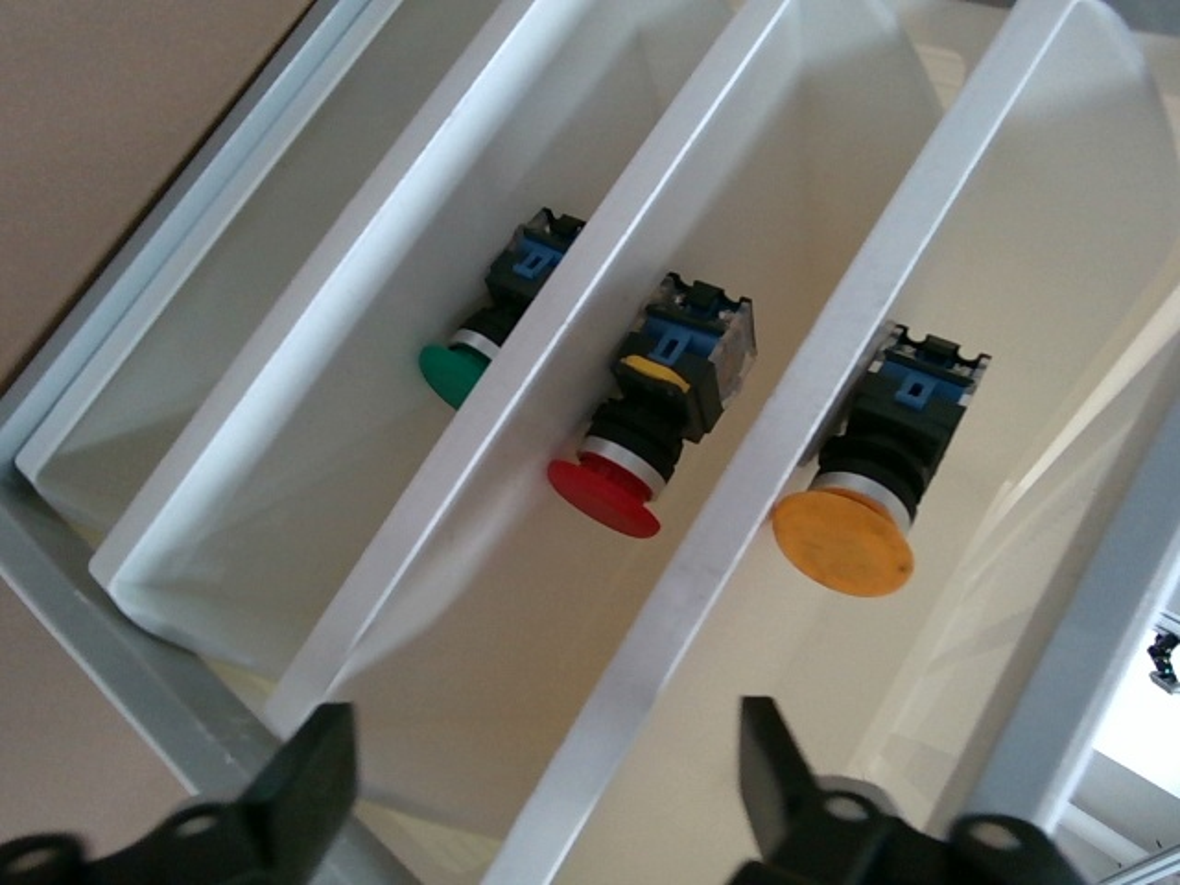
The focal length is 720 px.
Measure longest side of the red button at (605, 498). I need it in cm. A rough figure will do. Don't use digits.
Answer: Three centimetres.
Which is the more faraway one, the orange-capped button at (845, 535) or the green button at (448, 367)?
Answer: The green button.
